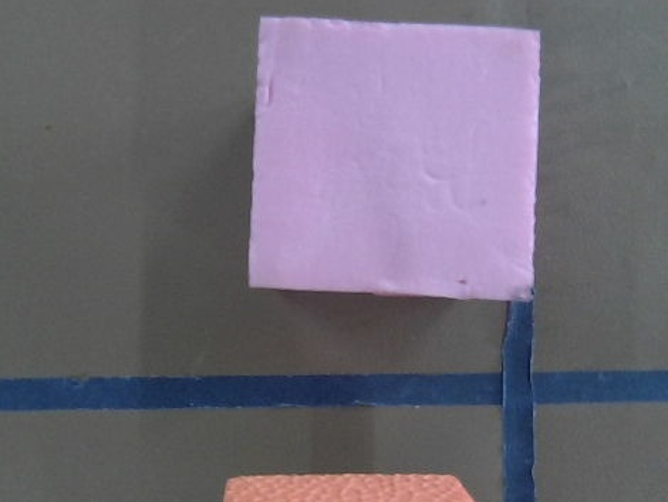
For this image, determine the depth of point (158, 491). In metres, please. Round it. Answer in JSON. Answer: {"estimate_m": 0.20}
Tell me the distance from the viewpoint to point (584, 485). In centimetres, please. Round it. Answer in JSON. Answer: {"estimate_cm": 20}
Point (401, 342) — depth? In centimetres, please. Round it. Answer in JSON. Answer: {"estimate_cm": 20}
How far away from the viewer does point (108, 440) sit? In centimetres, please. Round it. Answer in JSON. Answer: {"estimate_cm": 20}
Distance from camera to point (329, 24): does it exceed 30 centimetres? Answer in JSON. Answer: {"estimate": false}
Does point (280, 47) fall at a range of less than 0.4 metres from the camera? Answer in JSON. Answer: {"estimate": true}
